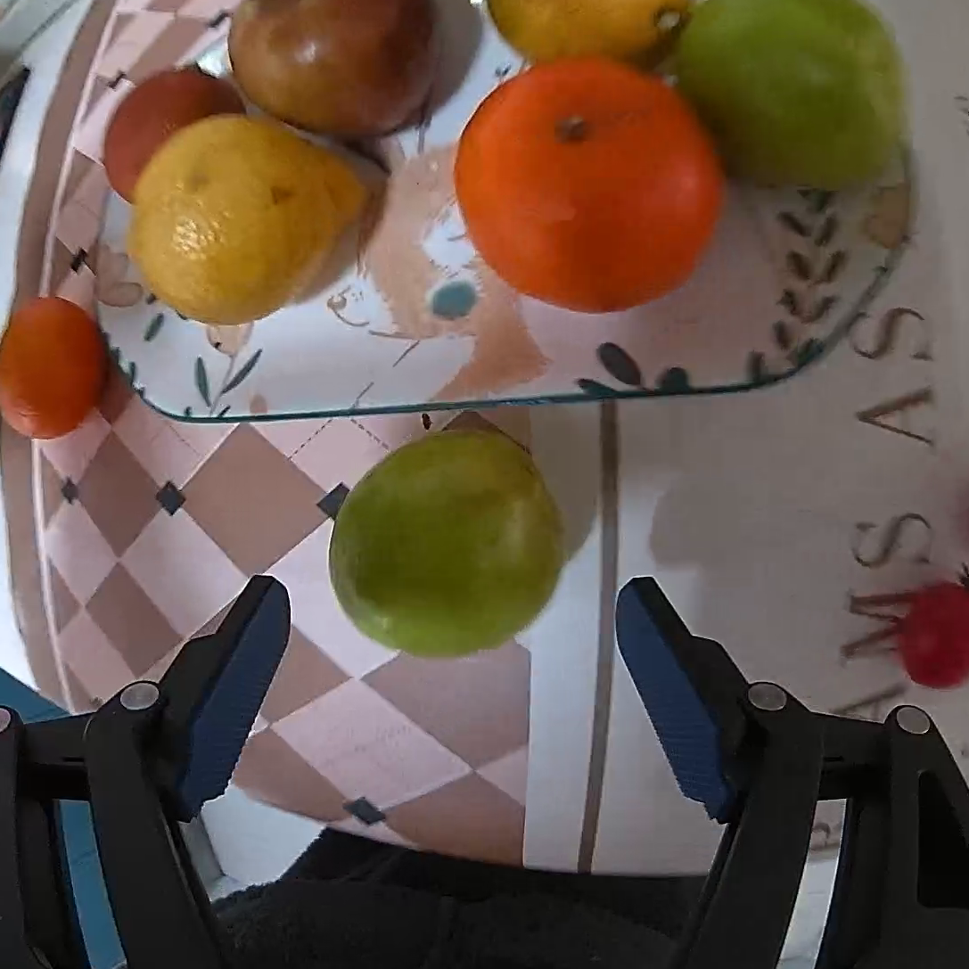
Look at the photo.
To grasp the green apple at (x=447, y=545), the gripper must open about 5.6 cm.
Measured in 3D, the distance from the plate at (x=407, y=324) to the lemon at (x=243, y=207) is 5.9 cm.
